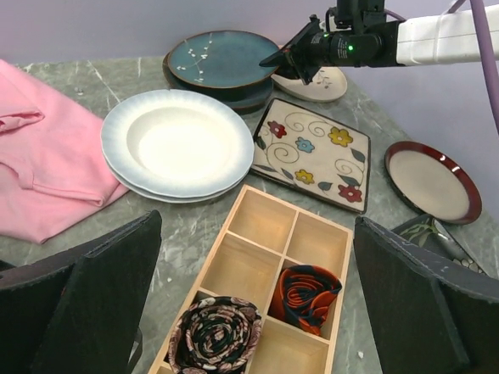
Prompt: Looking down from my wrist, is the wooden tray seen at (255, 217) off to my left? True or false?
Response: True.

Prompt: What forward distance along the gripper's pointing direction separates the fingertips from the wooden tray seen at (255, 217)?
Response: 180 mm.

